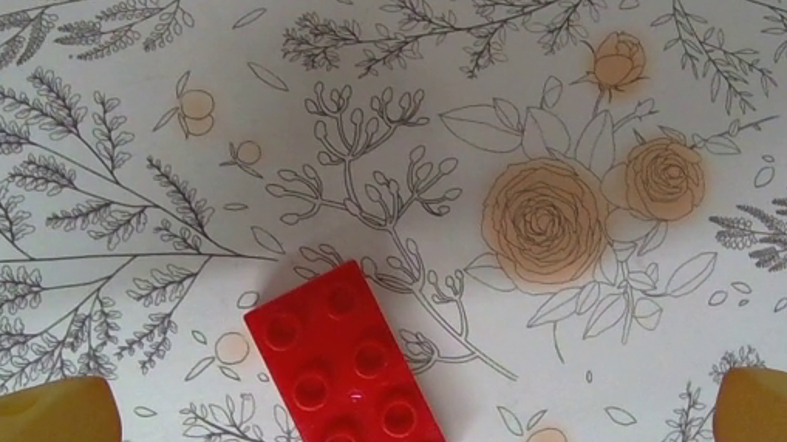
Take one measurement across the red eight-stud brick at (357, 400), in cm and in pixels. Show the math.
Actual size ~ 3.1 cm
Opposite edges: (297, 431), (411, 373)
Apparent size = sqrt((411 - 297)**2 + (431 - 373)**2) = 128 px
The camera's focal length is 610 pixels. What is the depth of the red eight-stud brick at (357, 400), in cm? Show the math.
Depth = focal length * actual size / apparent size = 610 * 3.1 / 128 = 14.8 cm
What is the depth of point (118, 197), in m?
0.17
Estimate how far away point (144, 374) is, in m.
0.16
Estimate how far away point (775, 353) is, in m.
0.18
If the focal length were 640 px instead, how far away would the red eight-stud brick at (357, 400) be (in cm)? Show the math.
Depth = focal length * actual size / apparent size = 640 * 3.1 / 128 = 15.5 cm
